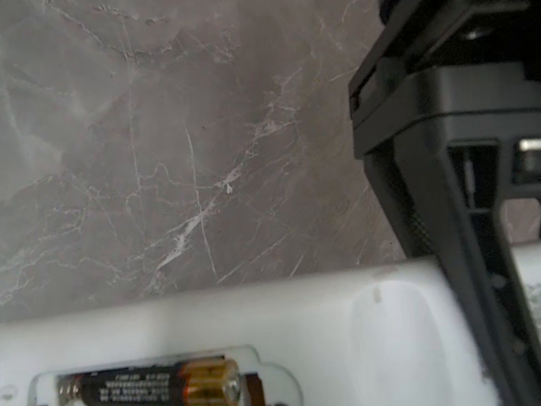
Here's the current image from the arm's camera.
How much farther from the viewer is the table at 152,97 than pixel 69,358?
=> 9 in.
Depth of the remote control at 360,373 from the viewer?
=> 4 in.
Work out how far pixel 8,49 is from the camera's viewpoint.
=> 11 in.
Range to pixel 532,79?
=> 4 in.
